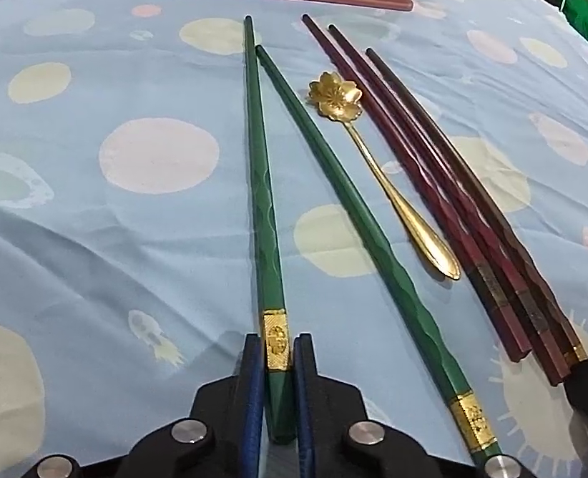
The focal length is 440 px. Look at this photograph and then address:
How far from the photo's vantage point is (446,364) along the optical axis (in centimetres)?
13.2

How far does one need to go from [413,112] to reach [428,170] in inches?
1.70

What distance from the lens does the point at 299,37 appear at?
0.25 meters

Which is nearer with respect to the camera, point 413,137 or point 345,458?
point 345,458

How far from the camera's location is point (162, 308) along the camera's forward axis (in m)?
0.13

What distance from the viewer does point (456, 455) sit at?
0.12 meters

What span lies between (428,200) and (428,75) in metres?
0.11

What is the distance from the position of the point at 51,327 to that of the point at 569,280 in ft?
0.67

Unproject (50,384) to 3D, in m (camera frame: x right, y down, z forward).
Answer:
(-0.070, 0.042, 0.108)

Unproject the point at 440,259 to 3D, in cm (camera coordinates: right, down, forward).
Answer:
(5.5, 0.8, 15.8)

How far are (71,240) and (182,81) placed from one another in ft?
0.33

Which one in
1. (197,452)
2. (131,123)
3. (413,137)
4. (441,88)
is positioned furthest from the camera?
(441,88)

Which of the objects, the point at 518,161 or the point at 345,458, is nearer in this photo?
the point at 345,458

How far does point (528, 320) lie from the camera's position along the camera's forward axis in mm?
150

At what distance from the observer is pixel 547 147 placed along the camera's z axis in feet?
0.76

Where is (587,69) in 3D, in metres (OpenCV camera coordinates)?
(0.293, -0.165, 0.342)

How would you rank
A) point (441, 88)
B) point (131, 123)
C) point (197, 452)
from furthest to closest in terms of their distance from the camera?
point (441, 88)
point (131, 123)
point (197, 452)

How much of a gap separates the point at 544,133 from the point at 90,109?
25.8 cm

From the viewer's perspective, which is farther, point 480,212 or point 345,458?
point 480,212

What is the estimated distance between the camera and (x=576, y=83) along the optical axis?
1.010 feet

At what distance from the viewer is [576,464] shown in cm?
11.9

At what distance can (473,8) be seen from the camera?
0.36 meters

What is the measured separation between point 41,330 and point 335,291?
0.315ft
